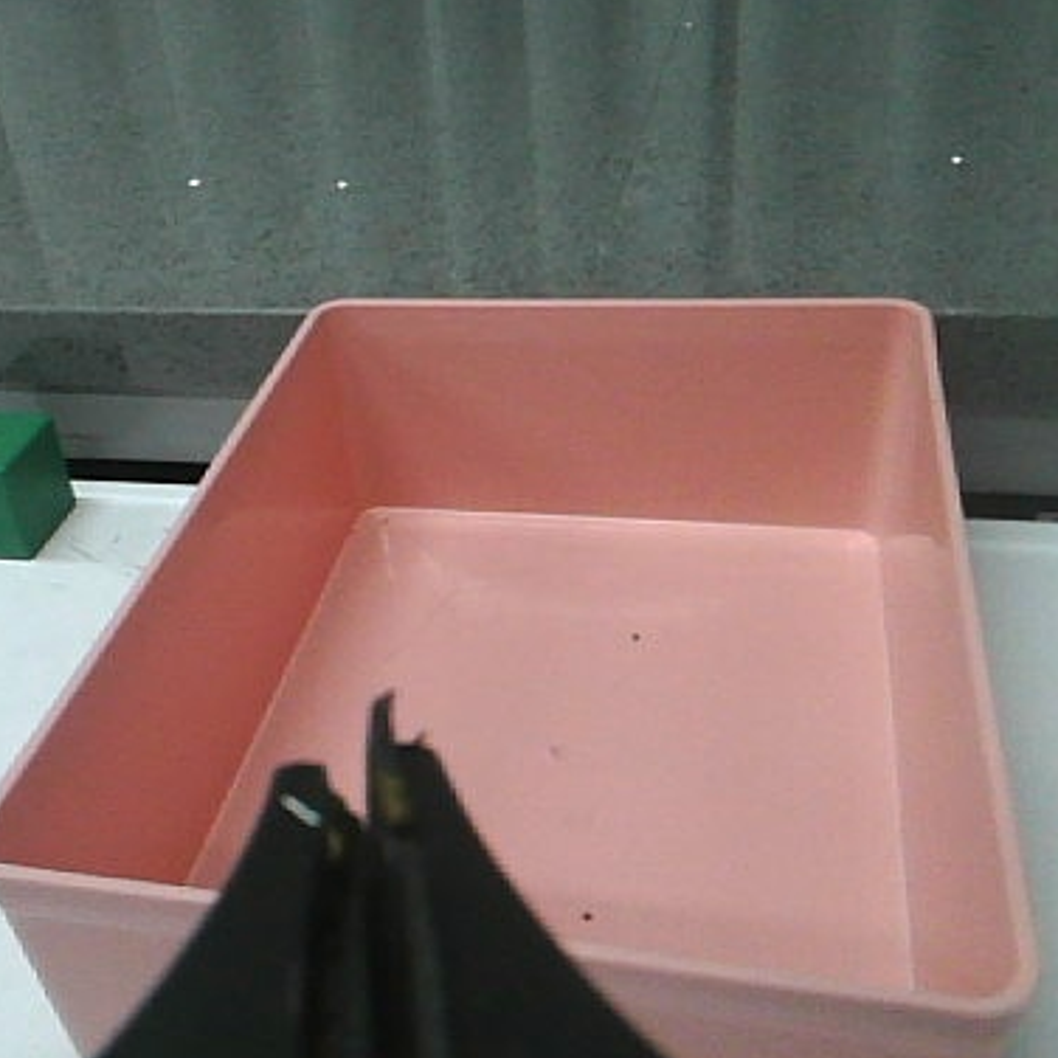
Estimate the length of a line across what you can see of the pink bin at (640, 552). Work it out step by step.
True size ≈ 24.1 cm
Opposite edges: (125, 609), (1003, 767)
Size in the image = √((1003 − 125)² + (767 − 609)²) = 892 px
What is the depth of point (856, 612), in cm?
52.5
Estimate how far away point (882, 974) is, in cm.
39.5
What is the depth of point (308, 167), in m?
0.743
